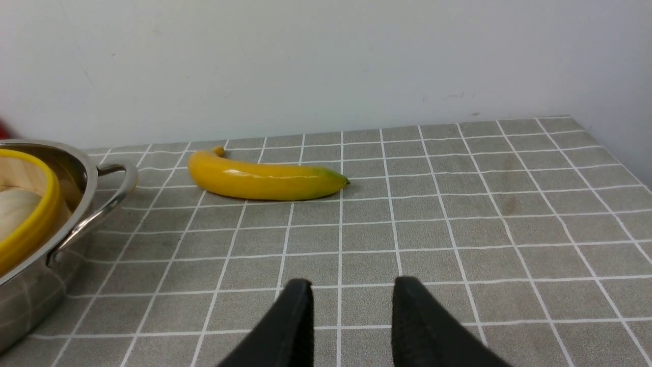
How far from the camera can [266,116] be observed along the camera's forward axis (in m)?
0.58

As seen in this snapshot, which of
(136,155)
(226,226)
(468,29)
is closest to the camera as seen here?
(226,226)

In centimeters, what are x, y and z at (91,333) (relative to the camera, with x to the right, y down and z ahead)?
(-17.6, 10.2, 33.4)

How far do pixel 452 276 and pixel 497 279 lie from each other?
0.03 m

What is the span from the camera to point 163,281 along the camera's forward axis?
1.231 feet

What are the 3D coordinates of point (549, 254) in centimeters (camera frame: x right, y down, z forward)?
(16.8, 4.9, 36.4)

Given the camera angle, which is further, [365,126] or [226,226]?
[365,126]

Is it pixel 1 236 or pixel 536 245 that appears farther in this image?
pixel 536 245

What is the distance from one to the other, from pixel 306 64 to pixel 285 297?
0.47 metres

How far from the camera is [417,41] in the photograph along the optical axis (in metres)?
0.52

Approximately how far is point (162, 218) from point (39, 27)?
27.2cm

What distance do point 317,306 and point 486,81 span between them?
14.05 inches

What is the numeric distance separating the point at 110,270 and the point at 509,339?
1.041 feet

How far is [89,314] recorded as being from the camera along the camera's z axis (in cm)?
34.9

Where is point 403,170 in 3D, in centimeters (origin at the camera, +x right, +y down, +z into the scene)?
(7.3, -2.3, 49.4)

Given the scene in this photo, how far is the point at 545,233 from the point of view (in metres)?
0.39

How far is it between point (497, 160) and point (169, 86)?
389mm

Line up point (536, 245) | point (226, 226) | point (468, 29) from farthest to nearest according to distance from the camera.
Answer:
point (468, 29) → point (226, 226) → point (536, 245)

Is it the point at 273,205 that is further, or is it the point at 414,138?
the point at 414,138

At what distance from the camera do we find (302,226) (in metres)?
0.42

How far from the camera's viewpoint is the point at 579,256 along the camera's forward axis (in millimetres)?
360

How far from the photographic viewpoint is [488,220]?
40.7 centimetres

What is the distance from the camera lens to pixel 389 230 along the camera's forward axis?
1.336 feet
